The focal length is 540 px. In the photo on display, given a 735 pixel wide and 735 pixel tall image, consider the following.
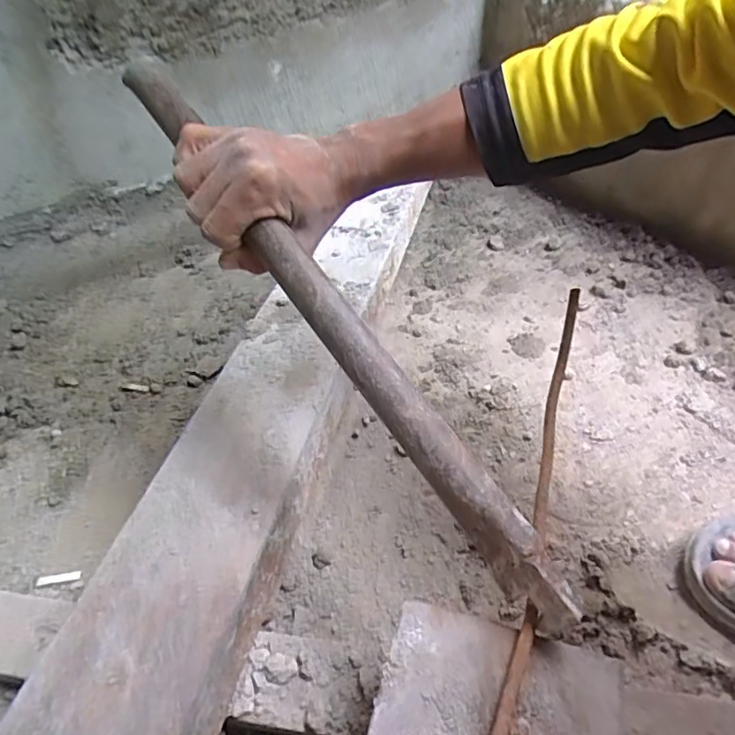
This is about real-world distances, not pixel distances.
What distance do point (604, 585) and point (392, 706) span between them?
10.01 inches

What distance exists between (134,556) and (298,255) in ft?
0.867

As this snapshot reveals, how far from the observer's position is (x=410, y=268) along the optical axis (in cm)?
81.8

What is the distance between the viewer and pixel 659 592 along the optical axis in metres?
0.452

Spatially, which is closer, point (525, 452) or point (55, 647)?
point (55, 647)

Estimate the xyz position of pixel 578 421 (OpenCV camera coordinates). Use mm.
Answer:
(227, 59, 584)

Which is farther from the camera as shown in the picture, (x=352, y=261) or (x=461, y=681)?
(x=352, y=261)

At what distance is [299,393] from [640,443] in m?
0.351

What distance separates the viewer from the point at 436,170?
387 mm

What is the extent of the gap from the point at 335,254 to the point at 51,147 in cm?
43.2

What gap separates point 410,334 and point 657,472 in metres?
0.328

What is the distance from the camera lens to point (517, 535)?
0.284 metres

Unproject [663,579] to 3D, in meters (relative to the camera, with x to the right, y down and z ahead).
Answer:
(0.252, 0.180, 0.460)

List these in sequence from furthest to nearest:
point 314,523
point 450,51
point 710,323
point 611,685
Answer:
point 450,51 > point 710,323 > point 314,523 > point 611,685

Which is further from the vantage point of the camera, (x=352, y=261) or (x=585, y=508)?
(x=352, y=261)

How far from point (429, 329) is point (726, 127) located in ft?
1.394

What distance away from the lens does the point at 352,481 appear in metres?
0.558

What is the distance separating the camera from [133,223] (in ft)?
2.827

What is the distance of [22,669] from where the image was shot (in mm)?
422

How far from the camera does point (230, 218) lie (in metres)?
0.352

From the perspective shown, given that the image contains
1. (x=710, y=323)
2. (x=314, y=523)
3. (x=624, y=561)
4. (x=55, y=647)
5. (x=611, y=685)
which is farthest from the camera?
(x=710, y=323)

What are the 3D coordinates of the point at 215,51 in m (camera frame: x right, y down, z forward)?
(-0.218, -0.451, 0.774)

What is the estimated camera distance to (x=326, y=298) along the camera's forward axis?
1.104 ft
